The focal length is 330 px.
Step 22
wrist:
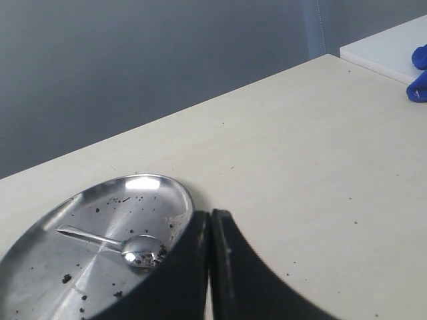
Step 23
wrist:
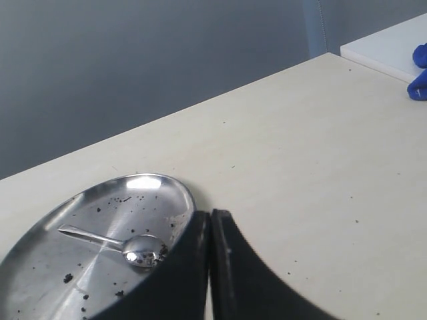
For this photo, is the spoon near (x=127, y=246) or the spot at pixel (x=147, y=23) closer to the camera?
the spoon near (x=127, y=246)
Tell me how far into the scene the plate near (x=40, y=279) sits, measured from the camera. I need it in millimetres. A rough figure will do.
400 mm
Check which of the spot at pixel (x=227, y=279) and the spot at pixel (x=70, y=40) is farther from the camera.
the spot at pixel (x=70, y=40)
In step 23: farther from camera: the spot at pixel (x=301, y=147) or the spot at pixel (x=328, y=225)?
the spot at pixel (x=301, y=147)
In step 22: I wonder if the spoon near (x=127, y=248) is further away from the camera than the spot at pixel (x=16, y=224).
no
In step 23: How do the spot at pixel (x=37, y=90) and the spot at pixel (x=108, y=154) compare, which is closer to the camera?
the spot at pixel (x=108, y=154)
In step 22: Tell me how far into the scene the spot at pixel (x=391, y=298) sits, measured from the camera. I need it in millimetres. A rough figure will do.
270 mm
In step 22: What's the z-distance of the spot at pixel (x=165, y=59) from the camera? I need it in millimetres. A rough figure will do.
889 mm
